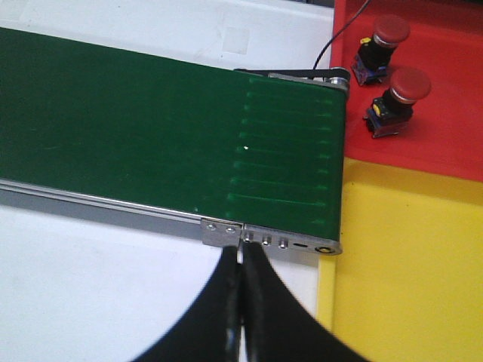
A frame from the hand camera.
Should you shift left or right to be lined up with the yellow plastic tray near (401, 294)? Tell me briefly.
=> right
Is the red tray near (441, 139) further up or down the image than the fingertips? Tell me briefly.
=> The red tray near (441, 139) is further up in the image.
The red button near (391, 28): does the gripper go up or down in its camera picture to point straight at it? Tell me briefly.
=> Up, in its own frame.
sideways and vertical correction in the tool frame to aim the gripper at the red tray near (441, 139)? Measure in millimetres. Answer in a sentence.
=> Move the gripper 221 millimeters right and 42 millimeters down.
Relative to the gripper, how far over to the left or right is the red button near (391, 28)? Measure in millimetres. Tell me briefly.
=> From here, 152 millimeters right.
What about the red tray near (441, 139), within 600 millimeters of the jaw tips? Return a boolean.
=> true
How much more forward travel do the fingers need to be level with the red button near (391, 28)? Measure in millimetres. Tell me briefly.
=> Still 317 millimeters.
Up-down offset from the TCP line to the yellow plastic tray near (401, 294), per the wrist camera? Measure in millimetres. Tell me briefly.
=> Roughly 153 millimeters down.
